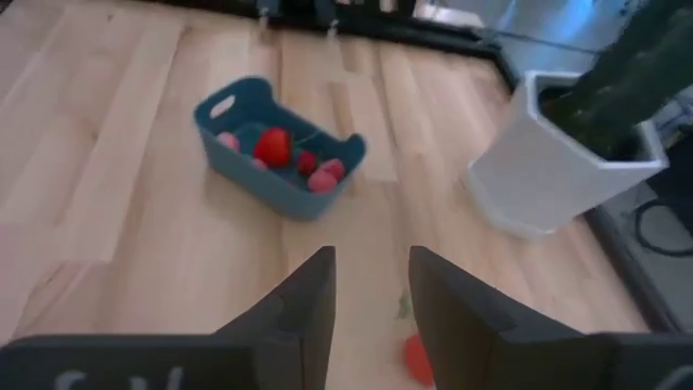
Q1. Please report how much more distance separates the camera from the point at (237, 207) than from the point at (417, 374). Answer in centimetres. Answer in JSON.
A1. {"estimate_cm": 6.2}

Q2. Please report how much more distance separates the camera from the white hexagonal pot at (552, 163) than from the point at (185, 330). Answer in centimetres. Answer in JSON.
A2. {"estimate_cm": 4.9}

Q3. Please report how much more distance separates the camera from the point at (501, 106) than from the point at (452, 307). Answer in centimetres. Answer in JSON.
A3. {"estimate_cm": 49.4}

